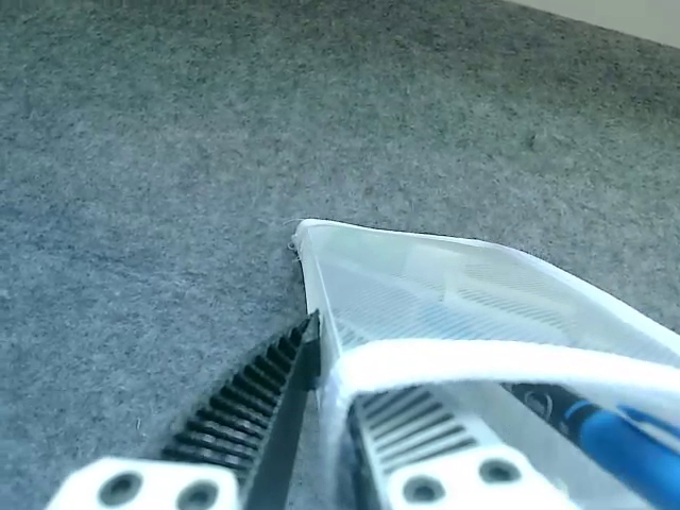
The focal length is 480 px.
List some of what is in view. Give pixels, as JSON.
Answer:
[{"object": "pouch", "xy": [456, 292]}, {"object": "blue pen", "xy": [623, 437]}]

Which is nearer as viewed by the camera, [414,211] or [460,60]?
[414,211]

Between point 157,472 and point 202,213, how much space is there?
245mm

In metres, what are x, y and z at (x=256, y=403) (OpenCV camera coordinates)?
(-0.017, 0.030, 0.094)

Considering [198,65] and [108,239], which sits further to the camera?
[198,65]

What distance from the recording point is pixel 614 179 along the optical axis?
371mm

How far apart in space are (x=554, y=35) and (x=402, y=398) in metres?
0.448

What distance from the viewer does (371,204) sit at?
325 millimetres

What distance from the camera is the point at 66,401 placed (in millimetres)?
244

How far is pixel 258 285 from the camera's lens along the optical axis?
288mm

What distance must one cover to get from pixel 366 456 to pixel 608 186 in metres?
0.357

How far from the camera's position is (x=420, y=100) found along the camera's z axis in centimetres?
37.5

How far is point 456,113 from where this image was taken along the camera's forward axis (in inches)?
14.74

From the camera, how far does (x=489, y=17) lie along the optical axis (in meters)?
0.431

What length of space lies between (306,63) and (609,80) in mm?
266

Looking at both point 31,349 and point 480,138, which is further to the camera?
point 480,138

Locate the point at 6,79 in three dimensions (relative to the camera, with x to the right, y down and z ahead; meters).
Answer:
(-0.224, -0.115, 0.321)

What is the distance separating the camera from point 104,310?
266mm
